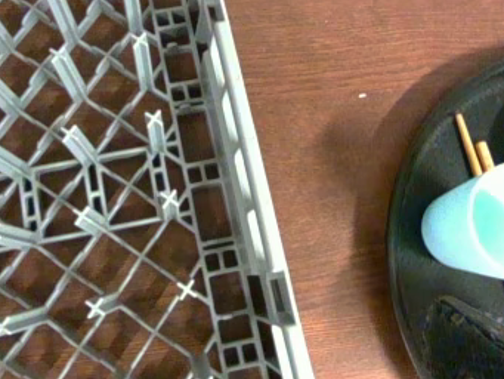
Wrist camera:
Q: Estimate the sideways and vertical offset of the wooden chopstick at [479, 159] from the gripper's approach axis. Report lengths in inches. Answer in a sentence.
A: To line the gripper up with the wooden chopstick at [479, 159] in its own frame, it should move 9.3 in to the right and 4.1 in down.
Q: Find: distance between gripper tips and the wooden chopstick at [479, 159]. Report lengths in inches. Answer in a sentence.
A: The gap between the jaw tips and the wooden chopstick at [479, 159] is about 15.1 in.
